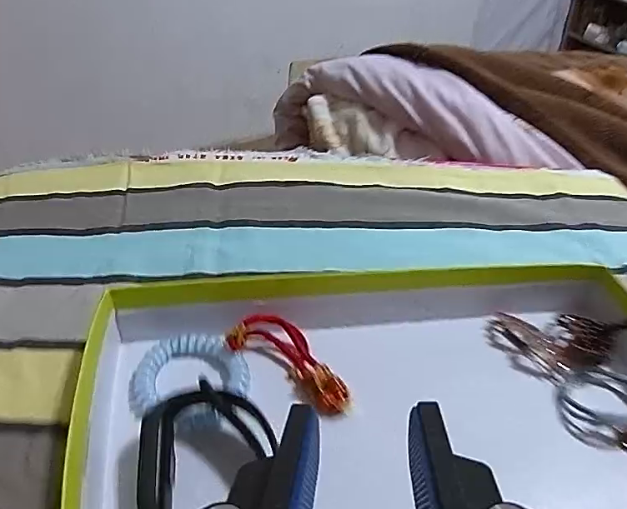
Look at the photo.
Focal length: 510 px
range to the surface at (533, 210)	38 cm
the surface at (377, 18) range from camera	146 cm
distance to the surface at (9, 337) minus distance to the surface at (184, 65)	-98 cm
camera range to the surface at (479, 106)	58 cm
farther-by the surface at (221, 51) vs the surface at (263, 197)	89 cm
